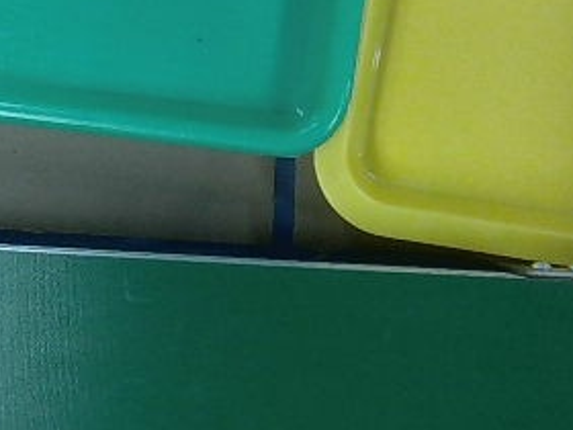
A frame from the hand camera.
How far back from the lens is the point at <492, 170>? About 45.5 cm.
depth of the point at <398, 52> That's 45.1 cm.
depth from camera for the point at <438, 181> Approximately 45.4 cm.
